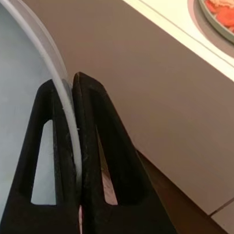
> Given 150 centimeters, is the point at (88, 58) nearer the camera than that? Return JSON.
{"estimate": true}
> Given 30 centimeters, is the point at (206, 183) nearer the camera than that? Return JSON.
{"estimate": false}
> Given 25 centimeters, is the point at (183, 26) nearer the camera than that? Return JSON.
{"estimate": false}
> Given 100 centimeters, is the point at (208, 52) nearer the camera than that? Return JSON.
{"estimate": true}
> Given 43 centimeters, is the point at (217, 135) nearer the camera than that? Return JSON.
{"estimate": false}
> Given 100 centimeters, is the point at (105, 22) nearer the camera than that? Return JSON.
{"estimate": true}
